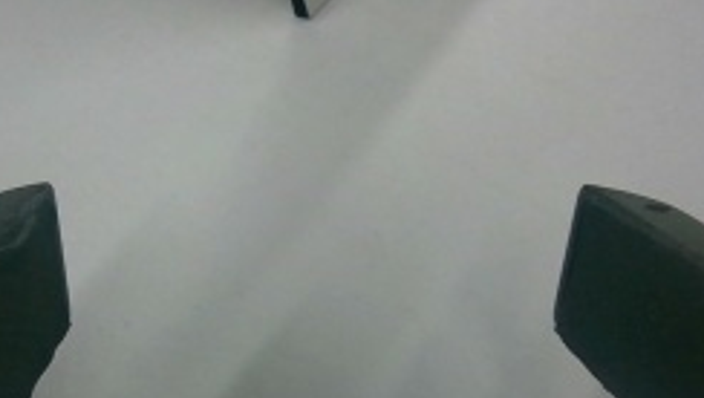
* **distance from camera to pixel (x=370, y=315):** 135 mm
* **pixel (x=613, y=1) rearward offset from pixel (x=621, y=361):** 103 mm
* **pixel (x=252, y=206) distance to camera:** 151 mm
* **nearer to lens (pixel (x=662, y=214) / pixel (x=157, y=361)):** pixel (x=662, y=214)
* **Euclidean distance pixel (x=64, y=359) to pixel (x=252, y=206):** 56 mm
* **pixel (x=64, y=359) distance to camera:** 127 mm
